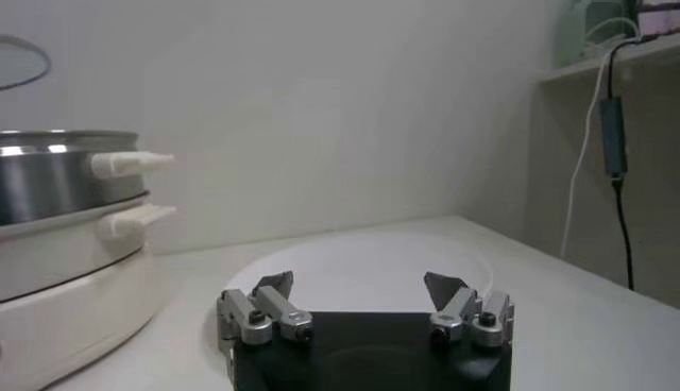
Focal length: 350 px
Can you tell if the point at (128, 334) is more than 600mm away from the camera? no
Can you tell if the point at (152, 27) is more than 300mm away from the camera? yes
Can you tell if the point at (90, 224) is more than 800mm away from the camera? no
